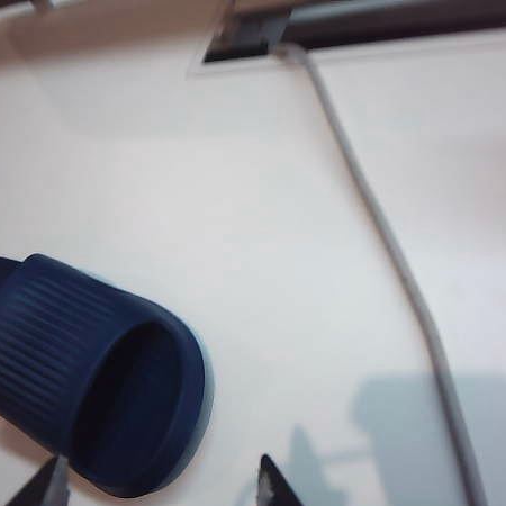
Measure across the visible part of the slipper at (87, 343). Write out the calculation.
Real size ≈ 10.0 cm
Opposite edges: (27, 433), (123, 292)
Size in the image = √((123 − 27)² + (433 − 292)²) = 171 px
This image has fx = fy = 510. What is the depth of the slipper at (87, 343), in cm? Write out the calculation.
Distance = focal length × real size ÷ size in the image = 510 × 10.0 ÷ 171 = 29.8 cm
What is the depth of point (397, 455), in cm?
24.4
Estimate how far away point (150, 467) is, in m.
0.271
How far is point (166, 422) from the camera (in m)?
0.278
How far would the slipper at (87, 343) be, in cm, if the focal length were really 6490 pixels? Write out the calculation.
Distance = focal length × real size ÷ size in the image = 6490 × 10.0 ÷ 171 = 379.5 cm
